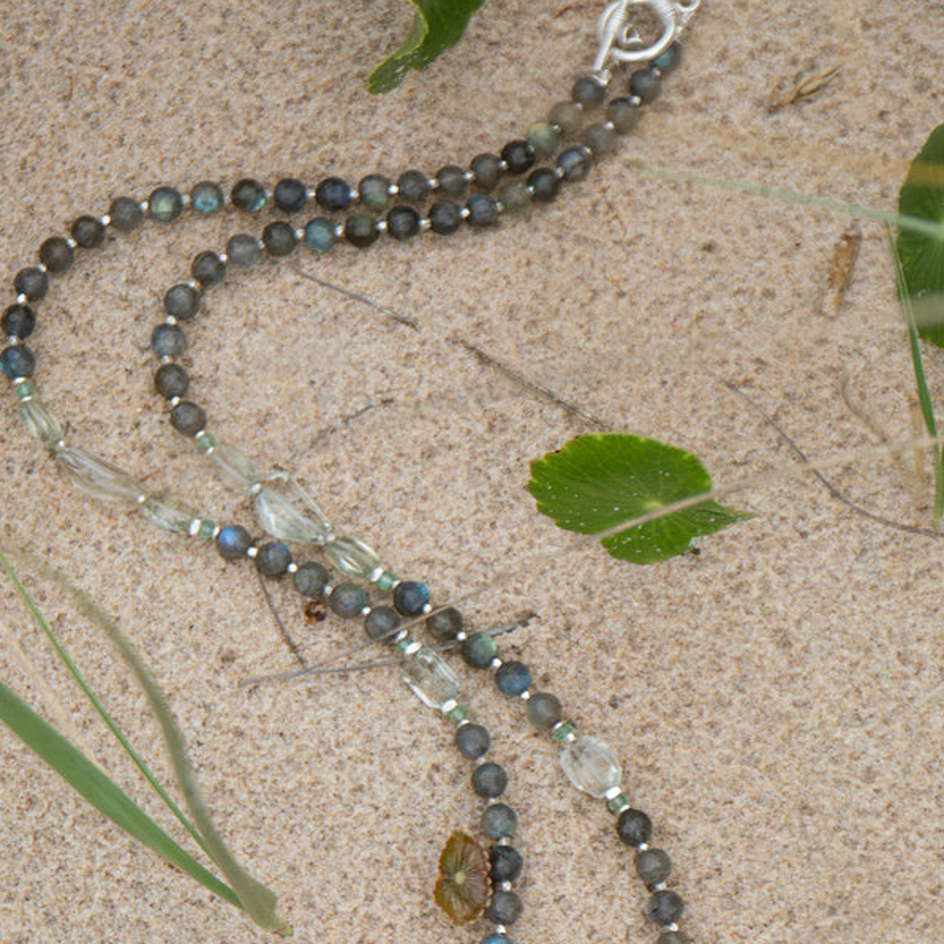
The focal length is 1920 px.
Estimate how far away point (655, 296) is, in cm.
38.1
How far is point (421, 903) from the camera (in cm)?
37.1
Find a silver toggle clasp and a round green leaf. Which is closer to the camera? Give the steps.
Silver toggle clasp: at (628, 33), depth: about 39.1 cm
Round green leaf: at (628, 495), depth: about 34.8 cm
Compare the depths: 34.8 < 39.1
Closer: round green leaf
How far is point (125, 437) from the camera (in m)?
0.385
